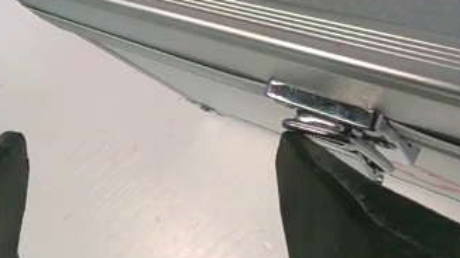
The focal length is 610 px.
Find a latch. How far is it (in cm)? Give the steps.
Location: (350, 129)
Endpoints: (269, 83), (406, 164)
Span in the image = √((406 - 269)² + (164 - 83)²) = 159 px
True span ≈ 3.8 cm
Distance from the camera = focal length · true span / span in the image = 610 · 3.8 / 159 = 14.6 cm
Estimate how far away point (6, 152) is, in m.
0.126
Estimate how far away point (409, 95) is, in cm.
10.5
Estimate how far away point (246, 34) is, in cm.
12.0
